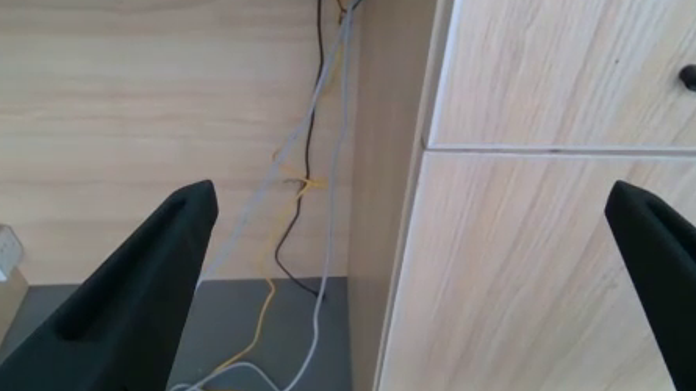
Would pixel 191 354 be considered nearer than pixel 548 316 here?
No

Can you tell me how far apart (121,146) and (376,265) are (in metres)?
0.570

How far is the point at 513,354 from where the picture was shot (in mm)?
594

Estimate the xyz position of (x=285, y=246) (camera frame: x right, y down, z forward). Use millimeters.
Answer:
(-135, 116, 1122)

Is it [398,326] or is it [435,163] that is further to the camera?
[398,326]

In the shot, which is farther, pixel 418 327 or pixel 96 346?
pixel 418 327

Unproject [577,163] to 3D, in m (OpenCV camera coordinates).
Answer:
(0.172, -0.023, 0.377)

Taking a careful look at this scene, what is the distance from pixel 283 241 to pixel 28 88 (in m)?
0.525

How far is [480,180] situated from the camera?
39.1 centimetres

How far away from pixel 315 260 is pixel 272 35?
540mm

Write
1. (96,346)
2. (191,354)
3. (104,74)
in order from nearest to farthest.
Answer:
(96,346), (104,74), (191,354)

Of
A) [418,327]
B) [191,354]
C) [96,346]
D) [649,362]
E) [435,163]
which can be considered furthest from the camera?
[191,354]

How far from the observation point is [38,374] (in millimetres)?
75

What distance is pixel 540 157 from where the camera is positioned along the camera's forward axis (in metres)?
0.372

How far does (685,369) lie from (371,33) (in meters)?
0.558

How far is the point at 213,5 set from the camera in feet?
2.457

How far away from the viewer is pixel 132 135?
913mm

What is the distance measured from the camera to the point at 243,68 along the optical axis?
81.7 centimetres

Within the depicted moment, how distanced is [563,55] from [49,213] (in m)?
1.050

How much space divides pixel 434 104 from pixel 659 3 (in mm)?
141

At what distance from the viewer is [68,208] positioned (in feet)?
3.429

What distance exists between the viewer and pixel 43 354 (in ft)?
0.259

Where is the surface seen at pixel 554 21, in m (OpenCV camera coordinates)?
(0.120, -0.100, 0.296)
